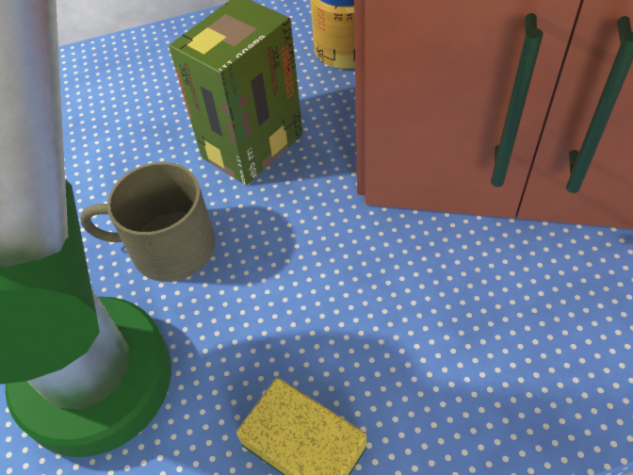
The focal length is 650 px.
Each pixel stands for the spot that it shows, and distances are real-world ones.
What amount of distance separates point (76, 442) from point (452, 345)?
32.0 cm

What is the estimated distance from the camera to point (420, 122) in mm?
558

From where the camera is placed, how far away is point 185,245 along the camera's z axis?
0.591 m

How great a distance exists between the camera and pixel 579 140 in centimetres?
54.8

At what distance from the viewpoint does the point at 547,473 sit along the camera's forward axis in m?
0.503

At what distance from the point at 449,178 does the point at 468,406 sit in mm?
205

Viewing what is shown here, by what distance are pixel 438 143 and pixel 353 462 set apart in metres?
0.276

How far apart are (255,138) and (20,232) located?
0.339 meters

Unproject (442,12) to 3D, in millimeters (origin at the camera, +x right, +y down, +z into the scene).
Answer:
(89, -160, 470)

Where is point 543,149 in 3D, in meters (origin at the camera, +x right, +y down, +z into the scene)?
(0.191, -0.074, 0.562)

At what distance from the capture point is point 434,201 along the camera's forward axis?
0.639 meters

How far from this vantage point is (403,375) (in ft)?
1.822

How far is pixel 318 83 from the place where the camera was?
30.60 inches

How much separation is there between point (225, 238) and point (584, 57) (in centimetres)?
35.6

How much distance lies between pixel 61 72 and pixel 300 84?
31.4cm

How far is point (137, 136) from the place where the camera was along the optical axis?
745mm

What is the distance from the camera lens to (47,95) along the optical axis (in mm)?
308

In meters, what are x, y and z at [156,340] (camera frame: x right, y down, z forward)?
(-0.136, 0.088, 0.548)
